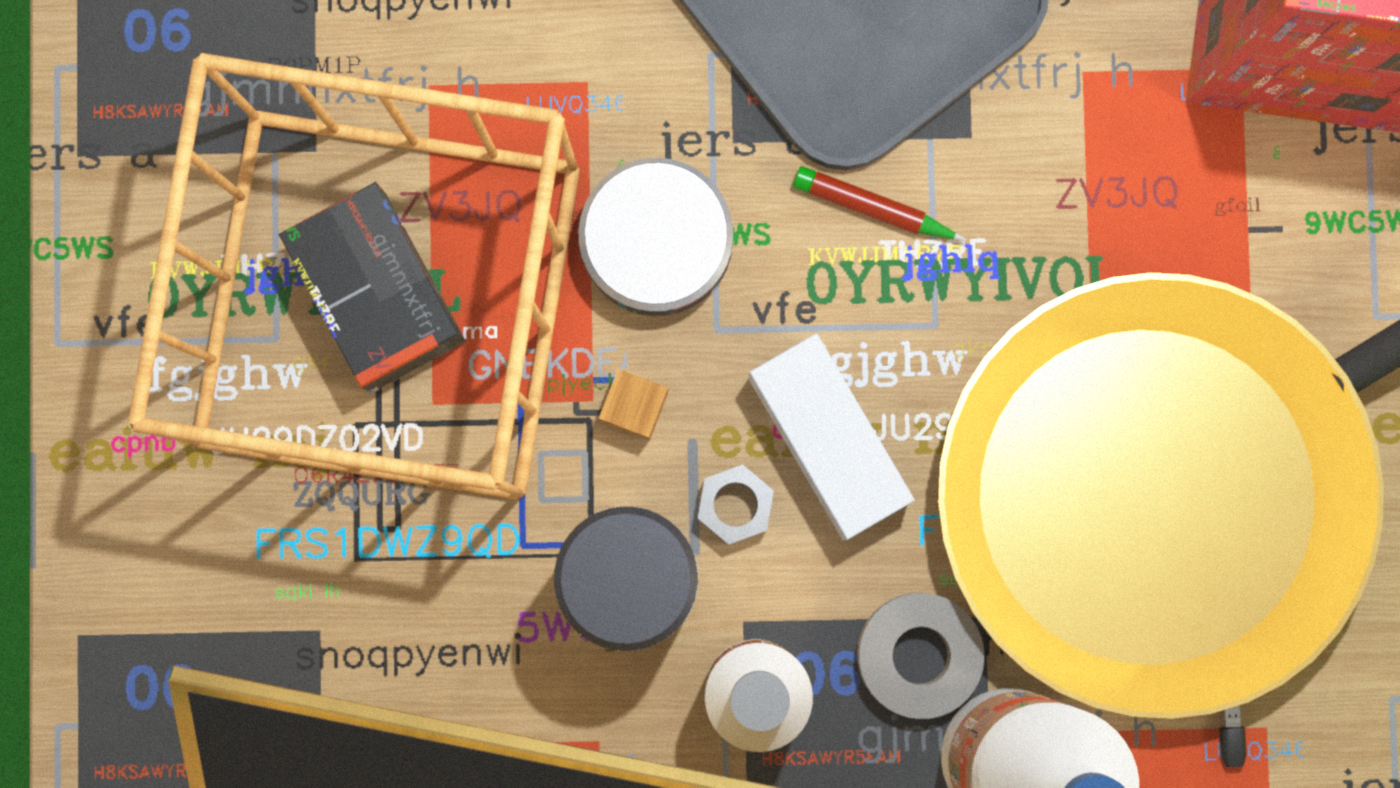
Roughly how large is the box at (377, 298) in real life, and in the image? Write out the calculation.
Actual size ~ 9.9 cm
Opposite edges: (329, 207), (415, 368)
Apparent size = sqrt((415 - 329)**2 + (368 - 207)**2) = 183 px
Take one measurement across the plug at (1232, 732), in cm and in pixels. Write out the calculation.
Actual size ~ 3.2 cm
Opposite edges: (1231, 707), (1234, 766)
Apparent size = sqrt((1234 - 1231)**2 + (766 - 707)**2) = 59 px
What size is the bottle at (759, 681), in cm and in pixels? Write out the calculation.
Actual size ~ 5.7 cm
Opposite edges: (759, 640), (759, 751)
Apparent size = 751 - 640 = 111 px
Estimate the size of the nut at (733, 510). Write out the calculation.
Actual size ~ 4.4 cm
Opposite edges: (728, 544), (742, 465)
Apparent size = sqrt((742 - 728)**2 + (544 - 465)**2) = 80 px
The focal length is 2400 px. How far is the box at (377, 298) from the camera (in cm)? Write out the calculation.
Depth = focal length * actual size / apparent size = 2400 * 9.9 / 183 = 129.8 cm
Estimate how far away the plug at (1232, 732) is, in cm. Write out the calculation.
Depth = focal length * actual size / apparent size = 2400 * 3.2 / 59 = 130.2 cm
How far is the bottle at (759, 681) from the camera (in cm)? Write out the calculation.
Depth = focal length * actual size / apparent size = 2400 * 5.7 / 111 = 123.2 cm
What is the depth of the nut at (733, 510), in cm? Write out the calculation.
Depth = focal length * actual size / apparent size = 2400 * 4.4 / 80 = 132.0 cm
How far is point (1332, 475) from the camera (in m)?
1.32
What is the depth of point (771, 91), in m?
1.35
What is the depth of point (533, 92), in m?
1.35
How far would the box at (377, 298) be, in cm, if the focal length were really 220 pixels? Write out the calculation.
Depth = focal length * actual size / apparent size = 220 * 9.9 / 183 = 11.9 cm
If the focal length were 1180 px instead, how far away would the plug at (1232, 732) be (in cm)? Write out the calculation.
Depth = focal length * actual size / apparent size = 1180 * 3.2 / 59 = 64.0 cm
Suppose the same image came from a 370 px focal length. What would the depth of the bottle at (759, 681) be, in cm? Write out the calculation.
Depth = focal length * actual size / apparent size = 370 * 5.7 / 111 = 19.0 cm
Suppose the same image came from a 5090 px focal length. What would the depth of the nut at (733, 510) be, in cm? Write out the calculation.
Depth = focal length * actual size / apparent size = 5090 * 4.4 / 80 = 279.9 cm
